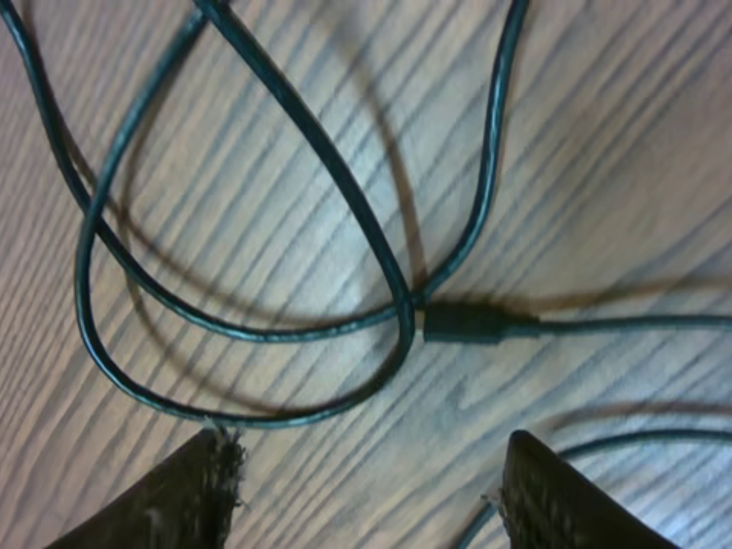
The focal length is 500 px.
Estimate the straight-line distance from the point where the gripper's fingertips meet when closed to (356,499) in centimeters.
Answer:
9.9

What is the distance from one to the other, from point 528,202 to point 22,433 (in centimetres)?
22.4

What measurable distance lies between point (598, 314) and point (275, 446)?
0.400ft

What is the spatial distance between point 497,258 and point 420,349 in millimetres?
40

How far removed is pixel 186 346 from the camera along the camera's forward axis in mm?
184

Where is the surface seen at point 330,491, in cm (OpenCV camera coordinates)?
(-1.3, 8.0, 18.3)

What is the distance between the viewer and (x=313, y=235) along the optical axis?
0.164m

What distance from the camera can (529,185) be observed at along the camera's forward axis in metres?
0.145

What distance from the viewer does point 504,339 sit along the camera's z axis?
0.514 feet

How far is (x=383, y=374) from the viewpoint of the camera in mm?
168

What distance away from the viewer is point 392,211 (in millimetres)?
156

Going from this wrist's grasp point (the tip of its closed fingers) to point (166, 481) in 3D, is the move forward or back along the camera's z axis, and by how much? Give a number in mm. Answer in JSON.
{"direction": "back", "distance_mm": 24}

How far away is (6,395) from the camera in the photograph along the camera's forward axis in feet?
0.687

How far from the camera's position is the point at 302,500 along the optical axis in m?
0.187

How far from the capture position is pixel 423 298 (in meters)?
0.159

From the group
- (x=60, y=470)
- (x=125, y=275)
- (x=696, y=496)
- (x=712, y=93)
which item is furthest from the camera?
(x=60, y=470)

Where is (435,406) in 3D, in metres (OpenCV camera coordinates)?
(0.024, 0.045, 0.167)

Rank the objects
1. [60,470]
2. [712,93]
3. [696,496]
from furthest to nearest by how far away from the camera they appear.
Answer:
[60,470] > [696,496] > [712,93]

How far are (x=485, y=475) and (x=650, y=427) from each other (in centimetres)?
5.5

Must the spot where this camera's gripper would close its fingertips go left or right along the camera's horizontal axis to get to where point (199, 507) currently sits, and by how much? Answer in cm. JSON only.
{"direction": "left", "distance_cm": 2.8}

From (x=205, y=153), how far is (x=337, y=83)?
0.051 metres

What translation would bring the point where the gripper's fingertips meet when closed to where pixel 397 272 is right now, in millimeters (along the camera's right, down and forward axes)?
(8, -35, 59)

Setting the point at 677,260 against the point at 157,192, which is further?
the point at 157,192

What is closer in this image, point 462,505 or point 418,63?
point 418,63

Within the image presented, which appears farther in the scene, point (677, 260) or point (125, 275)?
point (125, 275)

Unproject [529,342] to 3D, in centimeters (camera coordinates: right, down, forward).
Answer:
(5.2, 2.1, 15.5)

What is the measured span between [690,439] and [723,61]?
0.110m
